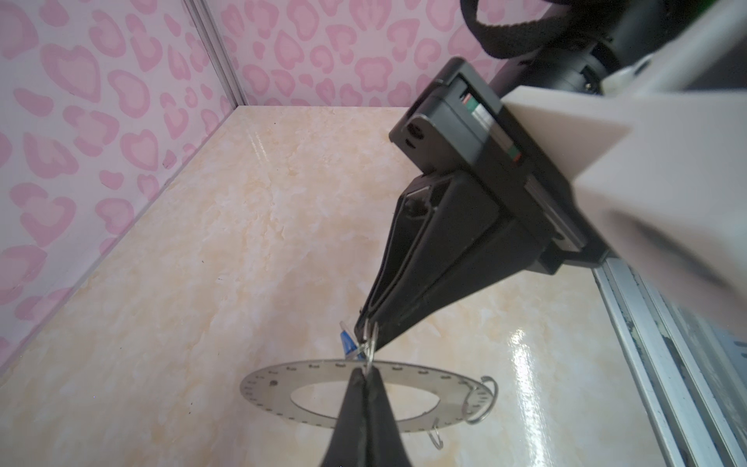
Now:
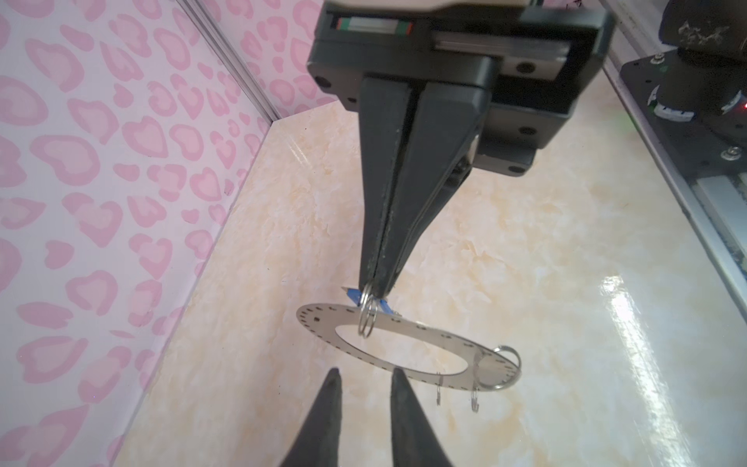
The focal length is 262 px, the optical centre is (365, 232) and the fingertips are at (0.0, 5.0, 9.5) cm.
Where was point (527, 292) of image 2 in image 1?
[473, 331]
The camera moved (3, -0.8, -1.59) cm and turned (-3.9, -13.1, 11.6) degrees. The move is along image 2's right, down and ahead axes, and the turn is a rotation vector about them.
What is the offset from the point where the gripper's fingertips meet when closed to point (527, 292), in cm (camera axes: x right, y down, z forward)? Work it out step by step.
Same point in image 1: (473, 331)
Lens distortion: small
Corrected for the turn = (473, 331) rotated by (3.9, 13.1, -11.6) degrees = (567, 291)
Parallax in x = 567 - 527 = 40 px
Pixels from centre = 567 - 365 = 202 px
Depth = (focal length · move right - pixels from centre · move ahead) / parallax = (262 · 3 - 202 · (-1.59)) / 40 = (786 - (-321.18)) / 40 = 1107.18 / 40 = 27.7 cm
Right of the camera ≈ 17.2 cm
Down from the camera ≈ 6.0 cm
From the fingertips = (right, down, depth) - fingertips = (17.2, 6.0, 27.7) - (0.0, 5.0, 9.5) = (17.2, 1.0, 18.2) cm
Between the fingers? no
